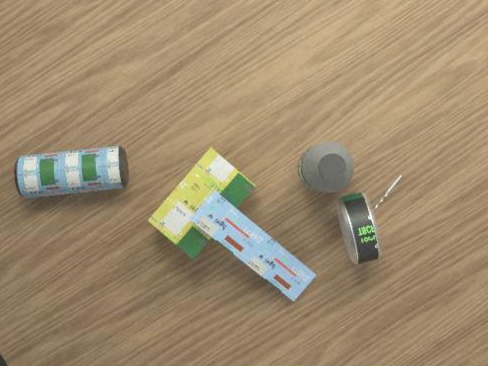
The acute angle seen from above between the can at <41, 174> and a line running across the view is 6°.
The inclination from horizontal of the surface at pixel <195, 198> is 0°.
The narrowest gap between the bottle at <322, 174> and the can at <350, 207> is 0.4 inches.
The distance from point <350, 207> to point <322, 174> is 3.5 inches.
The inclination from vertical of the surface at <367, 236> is 78°.
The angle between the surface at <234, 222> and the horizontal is 30°.
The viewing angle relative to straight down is 1°.
